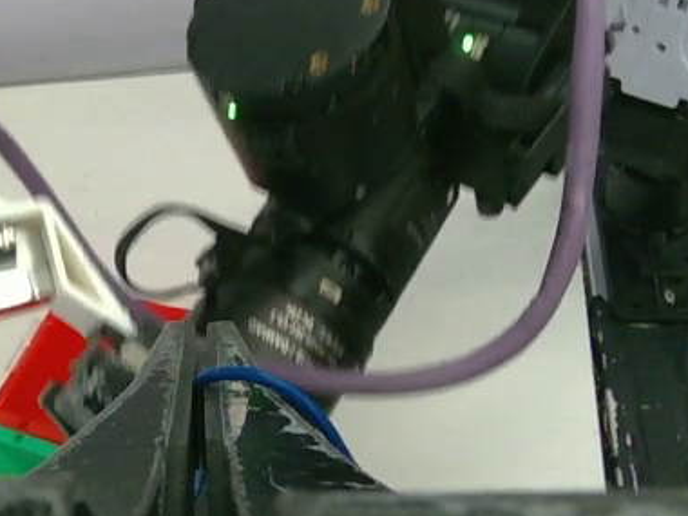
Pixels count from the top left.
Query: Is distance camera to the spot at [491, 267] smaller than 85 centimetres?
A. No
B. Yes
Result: B. Yes
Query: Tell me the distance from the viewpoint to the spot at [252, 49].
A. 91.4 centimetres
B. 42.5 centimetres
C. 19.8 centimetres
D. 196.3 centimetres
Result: C. 19.8 centimetres
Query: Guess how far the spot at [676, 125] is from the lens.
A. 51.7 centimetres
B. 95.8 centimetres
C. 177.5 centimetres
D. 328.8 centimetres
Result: A. 51.7 centimetres
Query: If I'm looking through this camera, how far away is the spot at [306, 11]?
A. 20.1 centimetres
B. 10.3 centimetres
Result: A. 20.1 centimetres
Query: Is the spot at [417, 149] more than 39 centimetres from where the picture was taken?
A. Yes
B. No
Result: B. No
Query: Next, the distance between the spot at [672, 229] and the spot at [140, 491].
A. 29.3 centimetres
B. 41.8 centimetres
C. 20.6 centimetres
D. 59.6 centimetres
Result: D. 59.6 centimetres
